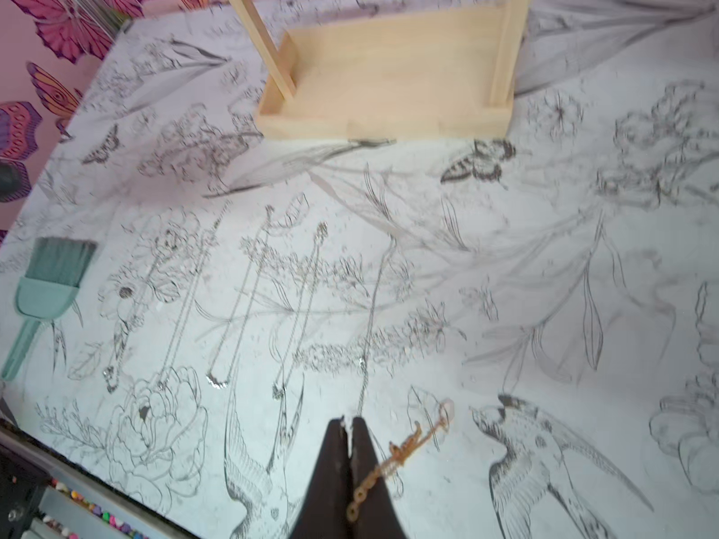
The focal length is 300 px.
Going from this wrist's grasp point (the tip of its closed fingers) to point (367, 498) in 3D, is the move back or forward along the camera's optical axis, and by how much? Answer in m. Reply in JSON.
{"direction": "back", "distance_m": 0.030}

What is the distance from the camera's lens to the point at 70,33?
0.597 metres

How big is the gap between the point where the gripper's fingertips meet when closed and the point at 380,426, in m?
0.200

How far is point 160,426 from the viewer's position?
1.065ft

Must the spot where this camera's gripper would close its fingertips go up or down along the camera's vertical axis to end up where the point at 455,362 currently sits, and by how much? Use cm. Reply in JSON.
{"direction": "down", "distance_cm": 2.9}

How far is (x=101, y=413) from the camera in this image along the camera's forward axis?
34.6cm

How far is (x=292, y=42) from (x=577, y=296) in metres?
0.459

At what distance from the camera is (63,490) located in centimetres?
33.0

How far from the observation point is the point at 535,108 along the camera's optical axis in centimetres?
33.8

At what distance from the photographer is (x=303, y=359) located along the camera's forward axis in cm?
31.2

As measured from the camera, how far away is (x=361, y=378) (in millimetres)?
293

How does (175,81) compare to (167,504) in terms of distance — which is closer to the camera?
(167,504)

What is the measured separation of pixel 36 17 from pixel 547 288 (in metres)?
0.956

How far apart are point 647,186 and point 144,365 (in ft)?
1.818

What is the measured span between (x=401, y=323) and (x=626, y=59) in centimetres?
35.2

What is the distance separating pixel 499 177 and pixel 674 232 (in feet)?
0.480

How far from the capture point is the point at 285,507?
27.4 centimetres

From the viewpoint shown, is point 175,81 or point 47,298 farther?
point 175,81

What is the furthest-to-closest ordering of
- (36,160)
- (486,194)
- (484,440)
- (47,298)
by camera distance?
1. (36,160)
2. (47,298)
3. (486,194)
4. (484,440)

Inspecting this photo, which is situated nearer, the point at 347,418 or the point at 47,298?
the point at 347,418

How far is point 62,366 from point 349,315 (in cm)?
39.2

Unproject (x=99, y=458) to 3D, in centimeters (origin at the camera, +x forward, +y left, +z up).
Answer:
(33.0, 29.4, -19.9)

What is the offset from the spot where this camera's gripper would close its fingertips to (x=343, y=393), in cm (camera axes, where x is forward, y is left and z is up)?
(19.7, 1.2, -6.2)

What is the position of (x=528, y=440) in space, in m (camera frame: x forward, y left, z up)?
(0.251, -0.134, -0.127)

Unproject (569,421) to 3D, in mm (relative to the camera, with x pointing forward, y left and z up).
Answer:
(249, -163, -111)

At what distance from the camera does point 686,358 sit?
0.245 metres

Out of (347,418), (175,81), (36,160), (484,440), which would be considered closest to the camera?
(484,440)
